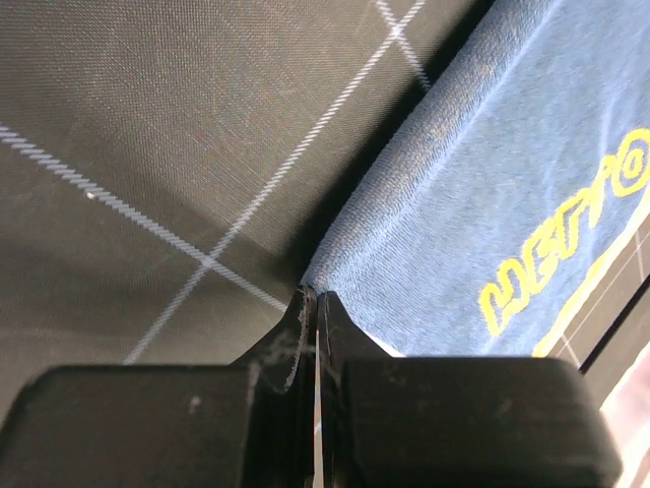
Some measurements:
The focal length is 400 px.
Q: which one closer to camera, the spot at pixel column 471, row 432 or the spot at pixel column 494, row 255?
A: spot at pixel column 471, row 432
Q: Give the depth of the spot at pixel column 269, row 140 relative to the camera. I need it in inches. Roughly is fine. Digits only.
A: 5
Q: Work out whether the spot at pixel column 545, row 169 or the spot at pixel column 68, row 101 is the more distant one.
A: spot at pixel column 545, row 169
